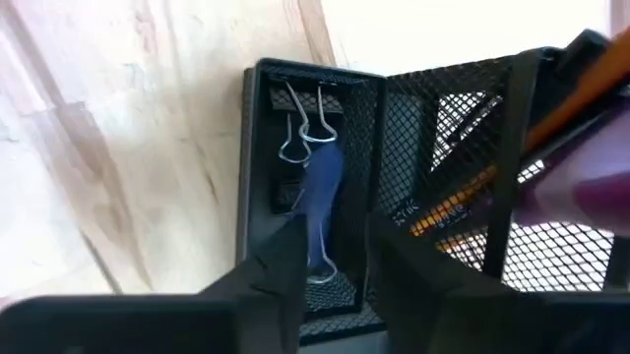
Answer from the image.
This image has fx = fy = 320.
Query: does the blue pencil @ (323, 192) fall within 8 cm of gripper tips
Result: Yes.
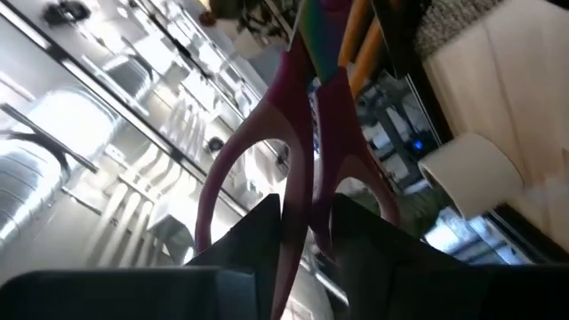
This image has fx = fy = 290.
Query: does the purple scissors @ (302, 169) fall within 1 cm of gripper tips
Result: No.
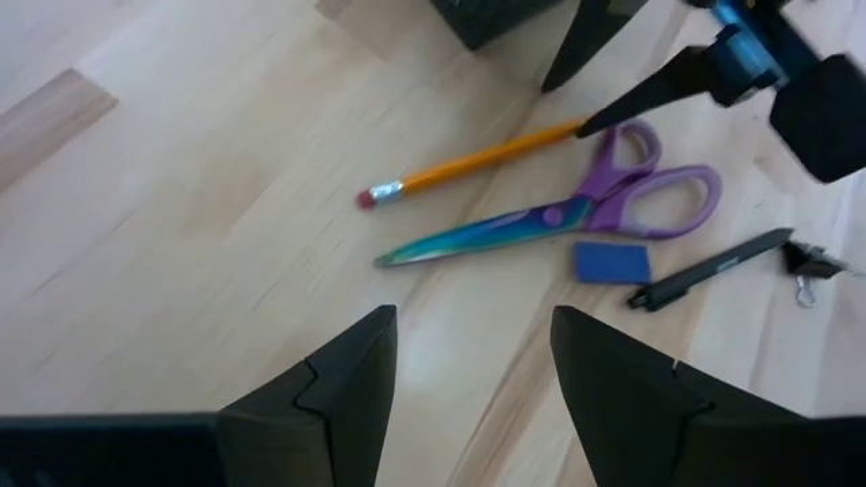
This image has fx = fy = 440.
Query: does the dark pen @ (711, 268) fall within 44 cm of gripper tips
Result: Yes.
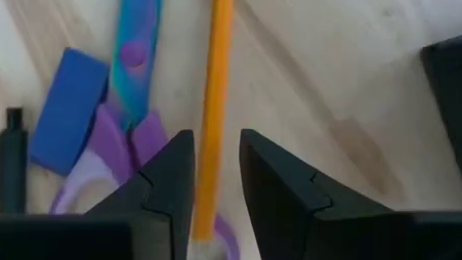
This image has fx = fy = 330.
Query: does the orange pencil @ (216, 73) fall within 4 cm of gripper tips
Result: Yes.
